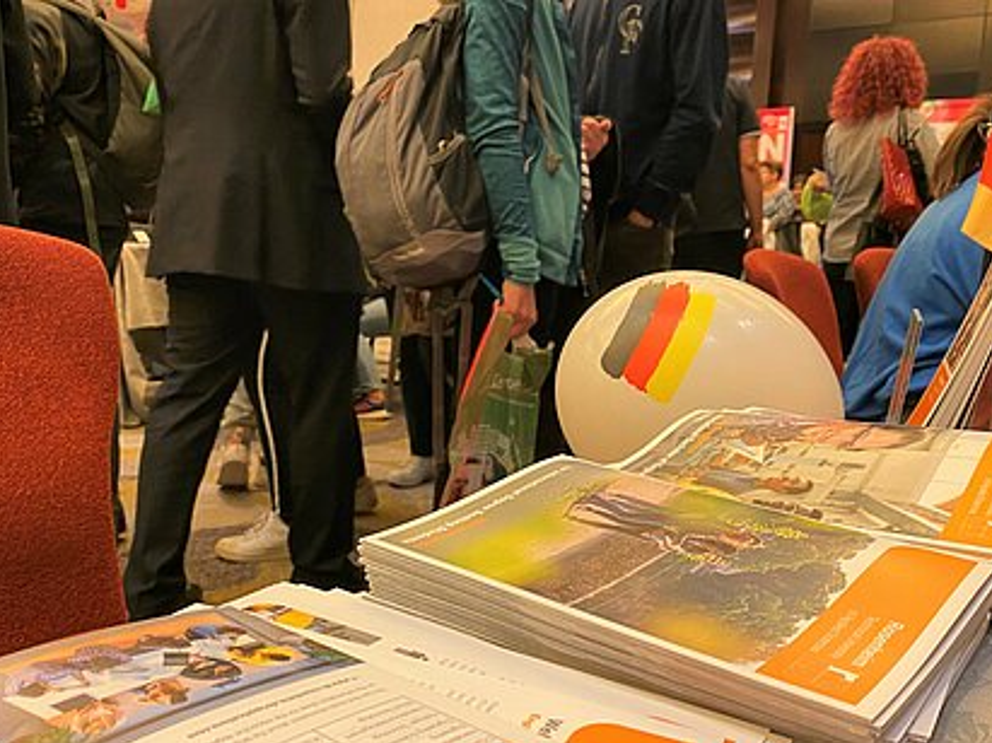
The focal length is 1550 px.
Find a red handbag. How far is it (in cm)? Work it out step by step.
Position in the image: (899, 179)
Edges: (899, 114), (899, 230)
Span in the image = 230 − 114 = 116 px
Actual span ≈ 32.7 cm
Depth = focal length × actual span ÷ span in the image = 1550 × 32.7 ÷ 116 = 436.9 cm
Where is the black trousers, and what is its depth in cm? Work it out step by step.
Position in the image: (293, 418)
Edges: (174, 609), (283, 290)
Span in the image = √((283 − 174)² + (609 − 290)²) = 337 px
Actual span ≈ 64.1 cm
Depth = focal length × actual span ÷ span in the image = 1550 × 64.1 ÷ 337 = 294.8 cm
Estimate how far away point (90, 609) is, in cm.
188.7
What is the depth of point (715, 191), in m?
4.03
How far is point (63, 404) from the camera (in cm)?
185.7
